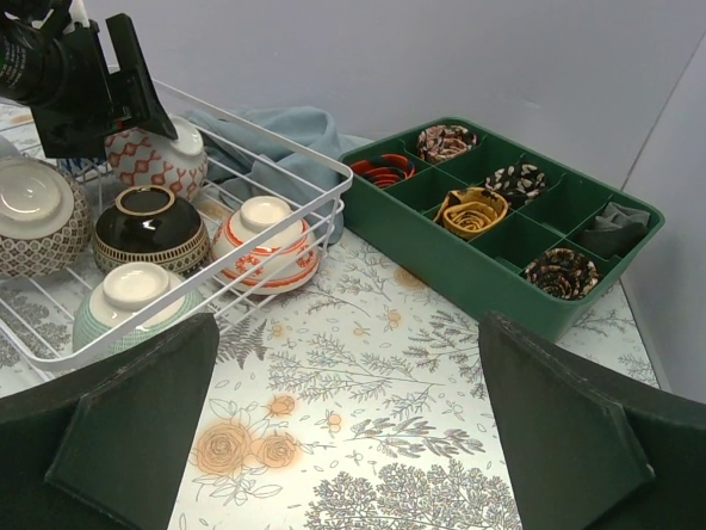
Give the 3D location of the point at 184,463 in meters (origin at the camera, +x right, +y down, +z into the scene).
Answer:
(-0.044, 0.052, 0.122)

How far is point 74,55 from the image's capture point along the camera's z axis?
1.210 ft

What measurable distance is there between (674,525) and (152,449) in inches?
3.77

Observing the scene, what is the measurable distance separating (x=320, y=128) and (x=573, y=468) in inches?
21.96

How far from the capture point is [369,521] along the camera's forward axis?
32.7 centimetres

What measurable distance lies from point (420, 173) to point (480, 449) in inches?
12.54

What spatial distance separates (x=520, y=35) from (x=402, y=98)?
174 millimetres

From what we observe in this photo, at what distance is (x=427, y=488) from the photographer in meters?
0.347

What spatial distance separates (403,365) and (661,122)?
0.492m

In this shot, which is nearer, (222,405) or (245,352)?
(222,405)

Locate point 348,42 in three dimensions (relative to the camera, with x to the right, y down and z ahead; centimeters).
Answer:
(-0.6, -30.7, 64.2)

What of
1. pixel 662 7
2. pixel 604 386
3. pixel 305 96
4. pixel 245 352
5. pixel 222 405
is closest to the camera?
pixel 604 386

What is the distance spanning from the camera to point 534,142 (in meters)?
0.685

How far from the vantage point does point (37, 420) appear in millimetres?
66

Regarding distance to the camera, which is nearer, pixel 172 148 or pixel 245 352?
pixel 245 352

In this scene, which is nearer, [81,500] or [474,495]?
[81,500]

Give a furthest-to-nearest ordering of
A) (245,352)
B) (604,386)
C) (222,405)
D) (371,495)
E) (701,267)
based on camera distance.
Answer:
1. (701,267)
2. (245,352)
3. (222,405)
4. (371,495)
5. (604,386)

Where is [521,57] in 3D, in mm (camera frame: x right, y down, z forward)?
(224, -274, 616)

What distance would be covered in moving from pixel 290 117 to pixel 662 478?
614 mm

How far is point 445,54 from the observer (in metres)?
0.630

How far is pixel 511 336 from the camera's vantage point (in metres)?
0.120

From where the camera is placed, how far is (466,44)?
0.618 m

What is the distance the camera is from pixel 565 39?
0.591m
